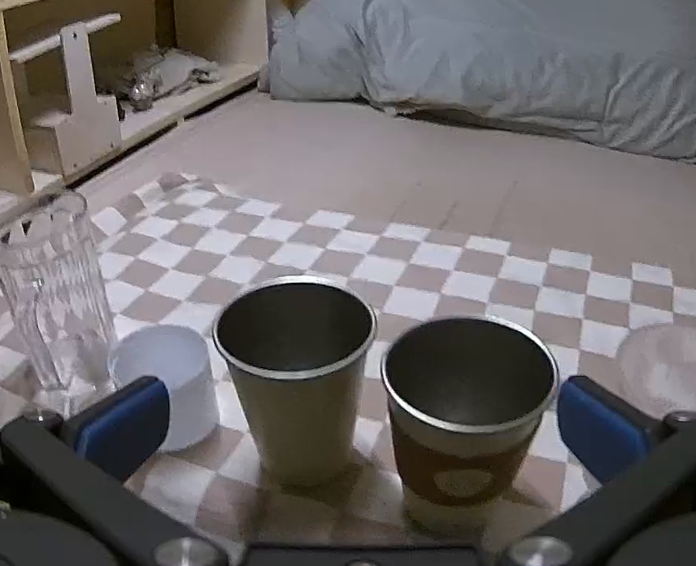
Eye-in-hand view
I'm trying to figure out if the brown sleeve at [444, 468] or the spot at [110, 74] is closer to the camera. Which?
the brown sleeve at [444, 468]

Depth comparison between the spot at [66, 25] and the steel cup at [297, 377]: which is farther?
the spot at [66, 25]

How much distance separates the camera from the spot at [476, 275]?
roughly 53.0 cm

